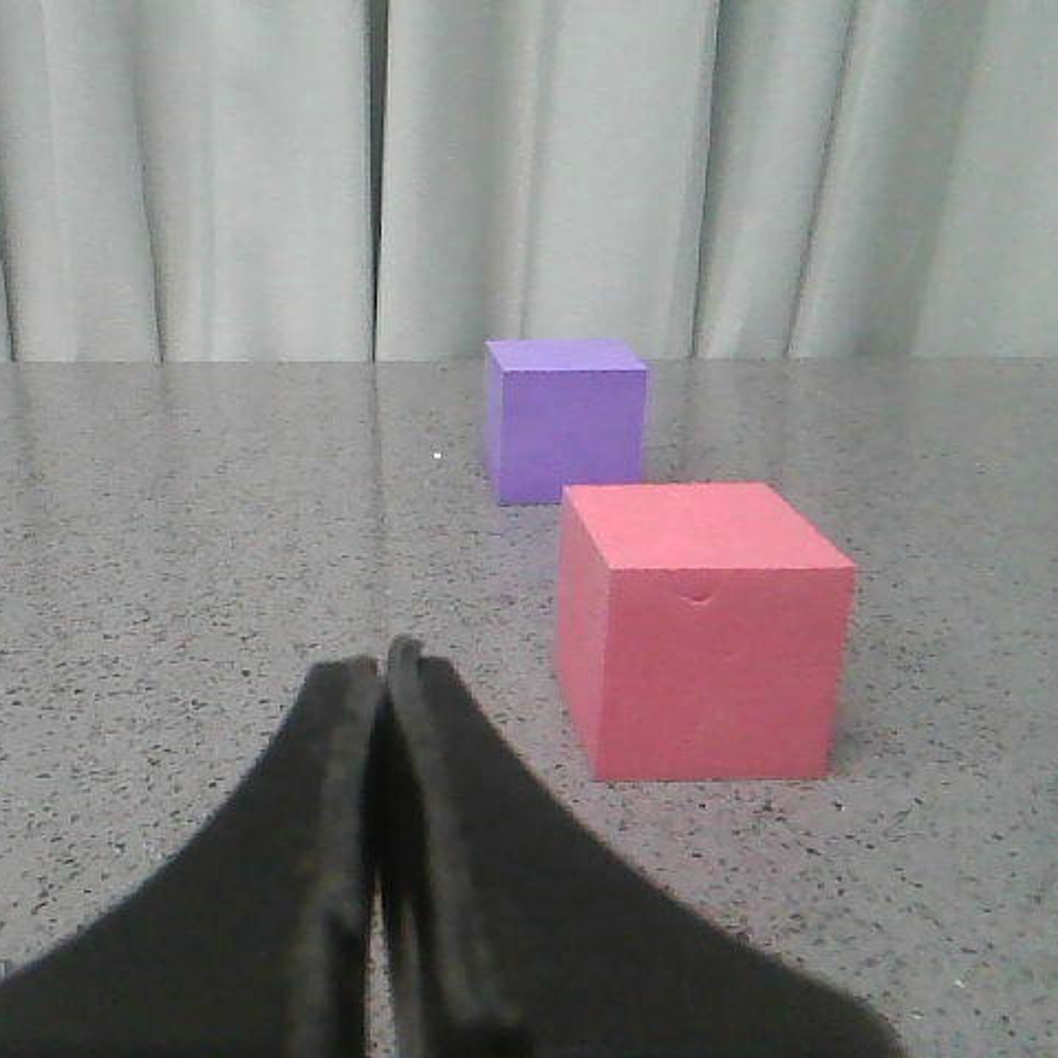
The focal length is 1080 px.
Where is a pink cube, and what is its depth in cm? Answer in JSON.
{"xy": [702, 594], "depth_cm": 26.3}
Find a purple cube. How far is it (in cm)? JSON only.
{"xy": [565, 397], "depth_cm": 45.3}
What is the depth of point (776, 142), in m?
0.676
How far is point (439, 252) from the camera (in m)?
0.700
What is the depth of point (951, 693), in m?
0.322
